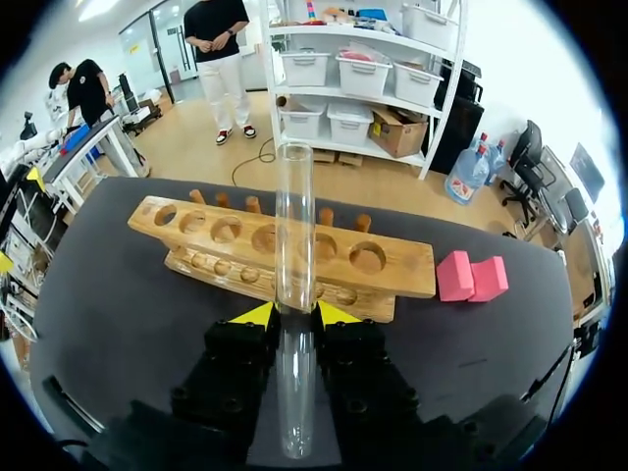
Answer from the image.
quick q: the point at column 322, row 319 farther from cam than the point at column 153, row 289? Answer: Nope.
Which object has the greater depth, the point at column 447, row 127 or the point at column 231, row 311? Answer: point at column 447, row 127
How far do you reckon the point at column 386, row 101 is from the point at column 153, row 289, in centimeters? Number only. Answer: 132.1
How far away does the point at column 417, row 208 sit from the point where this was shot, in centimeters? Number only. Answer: 123.4
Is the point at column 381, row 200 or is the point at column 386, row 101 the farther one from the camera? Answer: point at column 381, row 200
